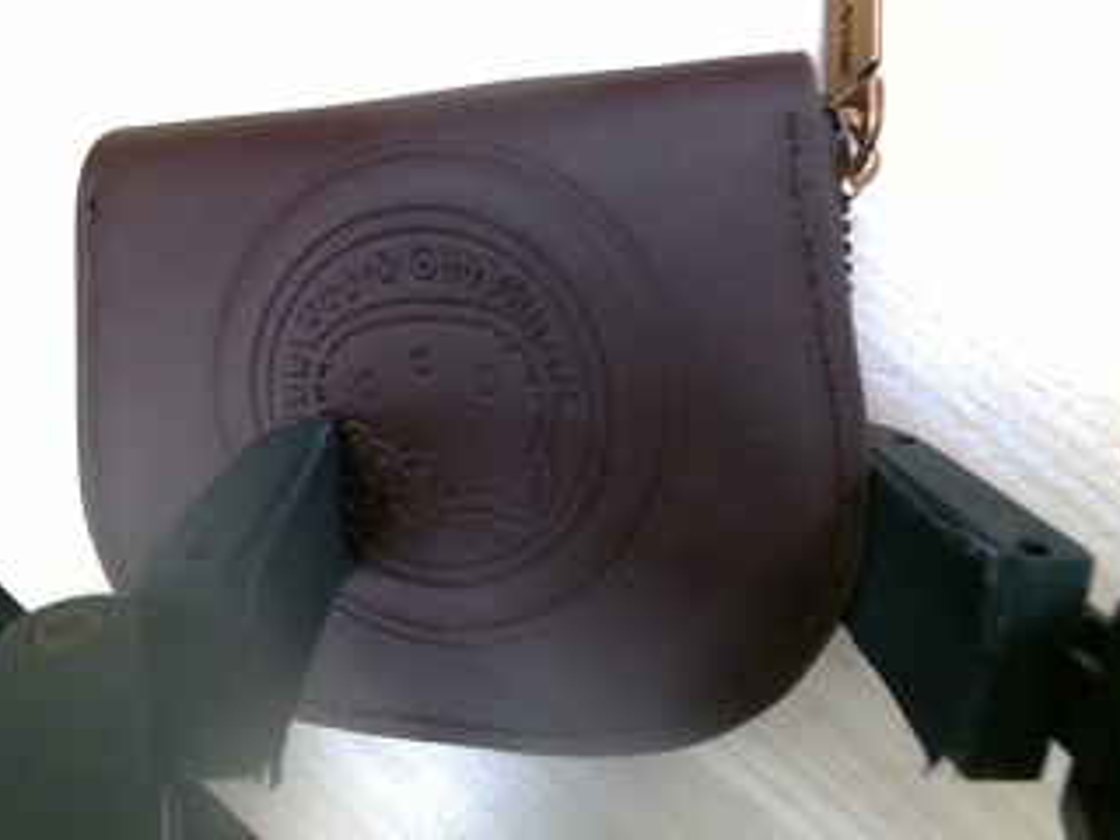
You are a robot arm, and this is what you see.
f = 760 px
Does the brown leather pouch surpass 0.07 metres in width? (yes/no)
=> yes
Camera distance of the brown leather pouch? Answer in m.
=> 0.091
